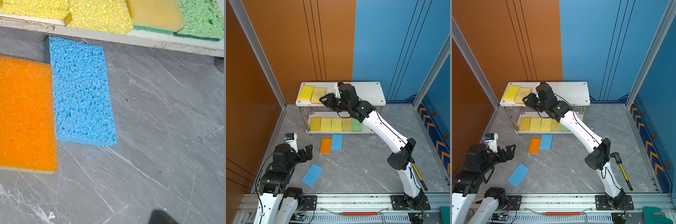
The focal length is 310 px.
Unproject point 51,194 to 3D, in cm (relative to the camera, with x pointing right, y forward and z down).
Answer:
(-6.3, 33.7, 8.0)

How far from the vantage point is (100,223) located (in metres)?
0.359

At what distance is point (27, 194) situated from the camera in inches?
12.69

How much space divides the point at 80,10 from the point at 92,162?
158 millimetres

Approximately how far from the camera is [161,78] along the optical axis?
19.14 inches

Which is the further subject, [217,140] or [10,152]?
[217,140]

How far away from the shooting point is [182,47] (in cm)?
43.6

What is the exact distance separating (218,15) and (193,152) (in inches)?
6.47

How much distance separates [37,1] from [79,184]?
188 millimetres

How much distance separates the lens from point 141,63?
18.74 inches

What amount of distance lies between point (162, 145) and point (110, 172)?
86 millimetres

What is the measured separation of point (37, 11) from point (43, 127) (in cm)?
11.5

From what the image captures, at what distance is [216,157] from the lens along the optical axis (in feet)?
1.590

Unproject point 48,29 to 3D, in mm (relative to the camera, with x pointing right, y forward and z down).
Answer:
(-67, 336, -83)

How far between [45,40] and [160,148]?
0.614 ft

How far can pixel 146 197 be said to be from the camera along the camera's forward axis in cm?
40.3

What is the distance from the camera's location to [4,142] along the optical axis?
0.997 feet

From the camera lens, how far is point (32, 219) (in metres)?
0.318

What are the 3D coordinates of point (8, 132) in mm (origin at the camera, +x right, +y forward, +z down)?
(-102, 309, 22)
